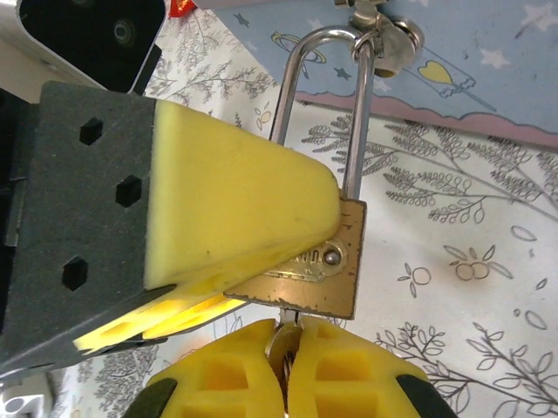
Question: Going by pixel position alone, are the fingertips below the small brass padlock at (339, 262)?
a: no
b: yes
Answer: b: yes

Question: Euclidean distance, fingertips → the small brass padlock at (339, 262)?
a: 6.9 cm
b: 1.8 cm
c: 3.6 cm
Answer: c: 3.6 cm

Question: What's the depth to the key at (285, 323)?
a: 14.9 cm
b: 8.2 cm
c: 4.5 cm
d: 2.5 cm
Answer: b: 8.2 cm

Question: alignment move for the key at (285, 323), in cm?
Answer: 0.0 cm left, 1.2 cm up

